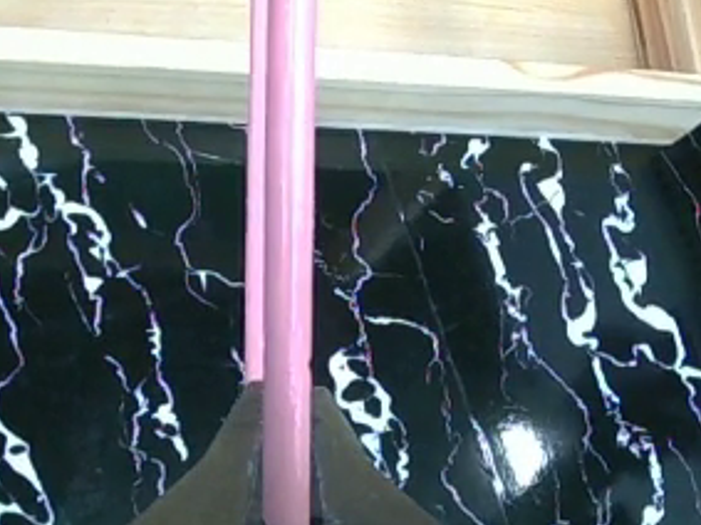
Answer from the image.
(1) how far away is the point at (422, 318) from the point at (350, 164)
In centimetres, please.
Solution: 8.8 centimetres
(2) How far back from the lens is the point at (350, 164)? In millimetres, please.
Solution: 502 millimetres
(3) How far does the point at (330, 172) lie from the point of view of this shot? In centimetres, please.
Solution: 49.7 centimetres
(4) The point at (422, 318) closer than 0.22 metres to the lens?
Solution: Nope
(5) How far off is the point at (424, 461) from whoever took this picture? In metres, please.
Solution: 0.463 metres
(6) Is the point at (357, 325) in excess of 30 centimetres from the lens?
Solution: Yep
